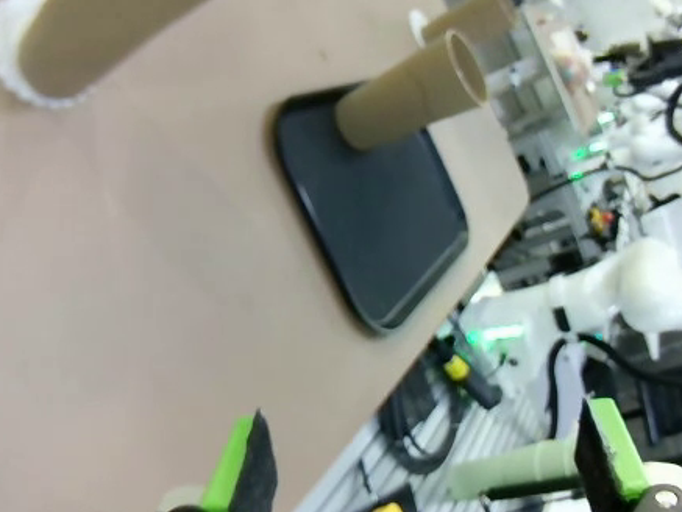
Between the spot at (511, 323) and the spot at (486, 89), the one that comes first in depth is the spot at (486, 89).
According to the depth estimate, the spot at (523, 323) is 1.032 m from the camera.
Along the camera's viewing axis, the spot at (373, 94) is 0.589 m out.
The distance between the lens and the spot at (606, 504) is 0.103 m.
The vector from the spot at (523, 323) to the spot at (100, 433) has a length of 0.866 m.
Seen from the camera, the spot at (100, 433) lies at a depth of 0.319 m.
